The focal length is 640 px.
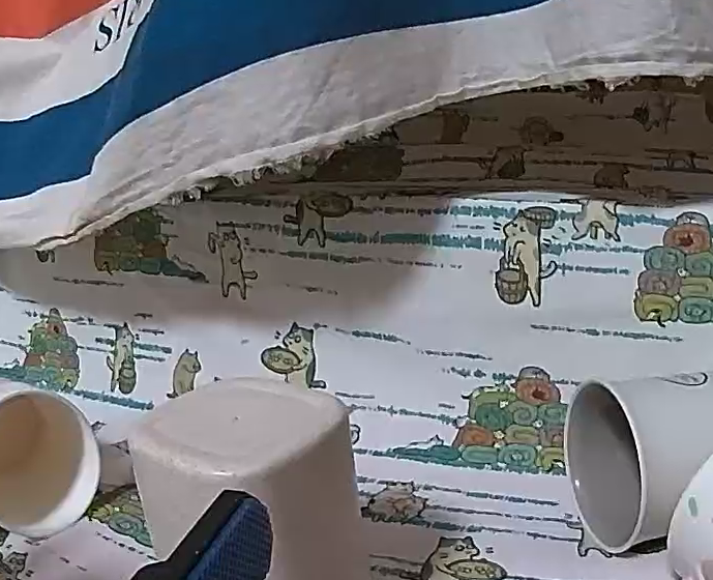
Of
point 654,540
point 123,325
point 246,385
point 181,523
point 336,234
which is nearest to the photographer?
point 181,523

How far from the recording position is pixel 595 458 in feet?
0.990

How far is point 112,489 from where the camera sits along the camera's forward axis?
0.346m

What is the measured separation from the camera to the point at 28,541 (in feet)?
0.978

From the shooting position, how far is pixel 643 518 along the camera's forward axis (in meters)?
0.227

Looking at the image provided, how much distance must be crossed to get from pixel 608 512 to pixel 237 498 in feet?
0.778

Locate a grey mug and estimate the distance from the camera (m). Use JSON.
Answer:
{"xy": [660, 453], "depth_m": 0.229}

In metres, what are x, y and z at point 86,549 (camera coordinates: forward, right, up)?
(0.294, -0.150, -0.129)

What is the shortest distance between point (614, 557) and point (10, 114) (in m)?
0.509

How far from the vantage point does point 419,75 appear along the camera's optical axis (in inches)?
12.00

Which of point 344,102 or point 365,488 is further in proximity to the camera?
point 365,488

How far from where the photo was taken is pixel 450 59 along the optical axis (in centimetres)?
31.2

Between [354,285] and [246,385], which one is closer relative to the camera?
[246,385]

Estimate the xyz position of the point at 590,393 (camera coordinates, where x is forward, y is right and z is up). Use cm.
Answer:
(28.2, 10.9, -4.9)

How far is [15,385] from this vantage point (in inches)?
12.05

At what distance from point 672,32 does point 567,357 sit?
188 mm

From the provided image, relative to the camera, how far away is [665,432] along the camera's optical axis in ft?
0.766

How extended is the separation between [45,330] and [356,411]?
30.1 centimetres
